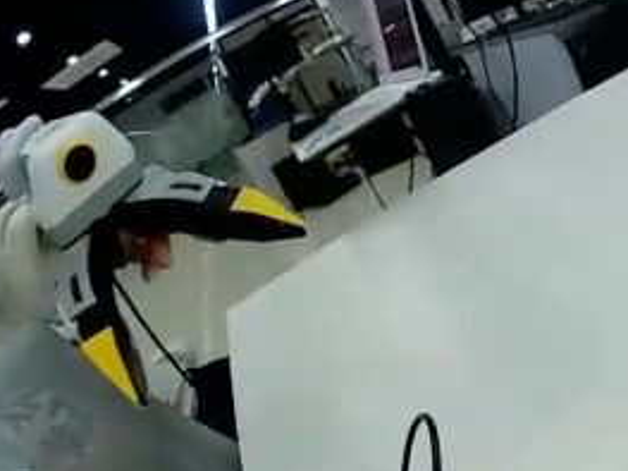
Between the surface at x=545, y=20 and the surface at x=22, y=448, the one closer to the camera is the surface at x=22, y=448.
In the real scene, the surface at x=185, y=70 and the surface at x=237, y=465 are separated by 5.1 meters, point to point.
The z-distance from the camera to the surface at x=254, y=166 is 4.0 meters.
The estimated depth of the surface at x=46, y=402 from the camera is 0.3 meters.
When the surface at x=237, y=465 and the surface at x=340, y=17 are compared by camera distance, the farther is the surface at x=340, y=17.
